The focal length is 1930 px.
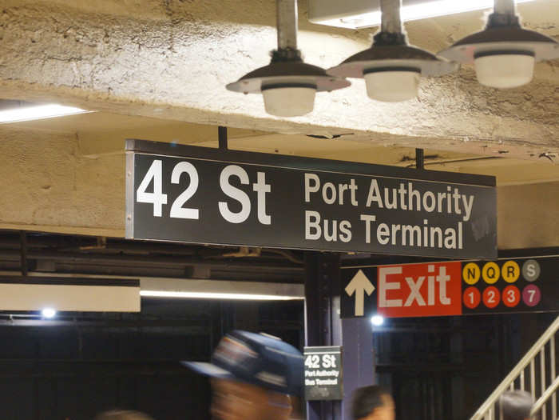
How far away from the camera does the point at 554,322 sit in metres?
13.6

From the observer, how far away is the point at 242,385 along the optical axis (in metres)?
4.54

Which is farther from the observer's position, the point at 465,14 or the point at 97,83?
the point at 465,14

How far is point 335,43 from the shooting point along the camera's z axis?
7359 millimetres

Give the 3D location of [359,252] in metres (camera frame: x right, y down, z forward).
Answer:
(0.34, 0.18, 8.11)

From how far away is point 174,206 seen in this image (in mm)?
7148

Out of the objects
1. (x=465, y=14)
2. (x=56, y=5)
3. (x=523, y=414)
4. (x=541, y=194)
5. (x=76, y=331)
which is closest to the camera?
(x=56, y=5)

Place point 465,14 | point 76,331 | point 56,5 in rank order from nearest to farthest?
point 56,5 → point 465,14 → point 76,331

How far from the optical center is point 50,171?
454 inches

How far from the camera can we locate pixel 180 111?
6.66 m

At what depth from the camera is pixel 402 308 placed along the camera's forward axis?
52.3 ft

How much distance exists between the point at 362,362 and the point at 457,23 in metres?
11.2

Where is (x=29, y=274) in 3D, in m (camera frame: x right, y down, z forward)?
(-2.21, 0.56, 17.03)

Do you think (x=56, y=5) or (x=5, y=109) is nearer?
(x=56, y=5)

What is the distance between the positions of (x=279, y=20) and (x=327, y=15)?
1.50m

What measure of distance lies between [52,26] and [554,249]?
9.04 metres

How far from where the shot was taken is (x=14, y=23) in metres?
5.83

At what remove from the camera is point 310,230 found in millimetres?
7770

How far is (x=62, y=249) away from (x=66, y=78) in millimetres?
10877

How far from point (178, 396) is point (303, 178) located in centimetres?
2035

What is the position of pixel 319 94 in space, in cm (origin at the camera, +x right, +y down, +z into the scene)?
(15, -43, 723)

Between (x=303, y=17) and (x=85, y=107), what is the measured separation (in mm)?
1128

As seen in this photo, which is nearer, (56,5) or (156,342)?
(56,5)
